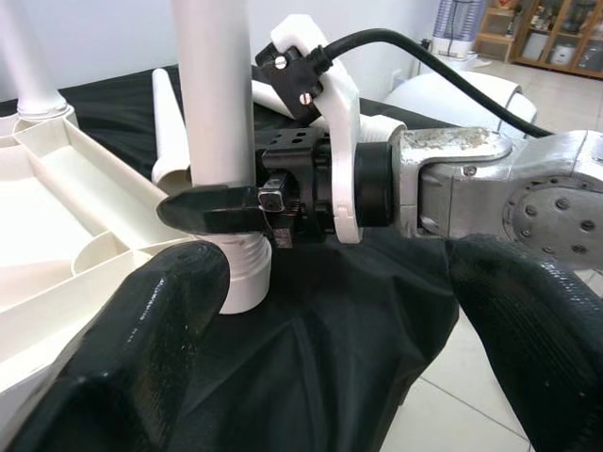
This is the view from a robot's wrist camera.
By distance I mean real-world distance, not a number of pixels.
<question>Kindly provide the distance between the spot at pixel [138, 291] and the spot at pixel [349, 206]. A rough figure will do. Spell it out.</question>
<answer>One hundred twenty-four millimetres</answer>
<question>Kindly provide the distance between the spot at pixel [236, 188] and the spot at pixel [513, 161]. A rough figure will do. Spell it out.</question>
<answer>One hundred twenty-six millimetres</answer>
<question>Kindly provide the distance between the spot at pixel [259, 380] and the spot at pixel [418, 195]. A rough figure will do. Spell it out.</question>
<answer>One hundred twenty-five millimetres</answer>
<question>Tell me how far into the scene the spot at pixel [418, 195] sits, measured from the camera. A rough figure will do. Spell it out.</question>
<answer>One hundred eighty-four millimetres</answer>
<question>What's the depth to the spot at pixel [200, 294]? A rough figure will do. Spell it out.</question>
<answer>Eighty-one millimetres</answer>
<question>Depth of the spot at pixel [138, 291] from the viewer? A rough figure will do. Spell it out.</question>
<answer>Sixty-eight millimetres</answer>
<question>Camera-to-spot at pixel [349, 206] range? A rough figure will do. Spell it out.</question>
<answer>One hundred eighty millimetres</answer>
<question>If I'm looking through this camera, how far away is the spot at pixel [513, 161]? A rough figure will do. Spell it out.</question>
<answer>One hundred sixty-five millimetres</answer>
